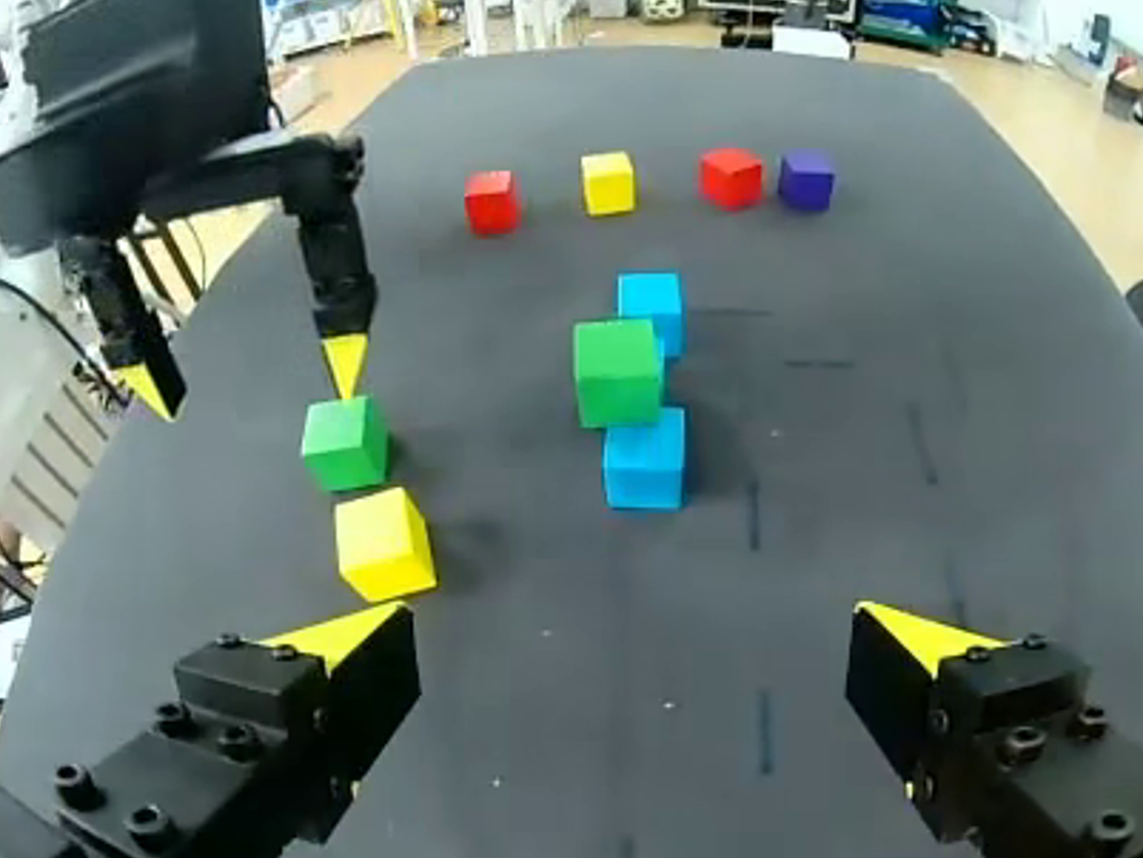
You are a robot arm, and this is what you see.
the blue cubes width (real): 3.1 centimetres
farther one between the green cube near [343, 440] and the yellow cube near [386, 543]: the green cube
the blue cubes vs the red cube near [488, 195] closest: the blue cubes
estimated 3D distance, the green cube near [343, 440] to the purple cube near [808, 178]: 32.0 centimetres
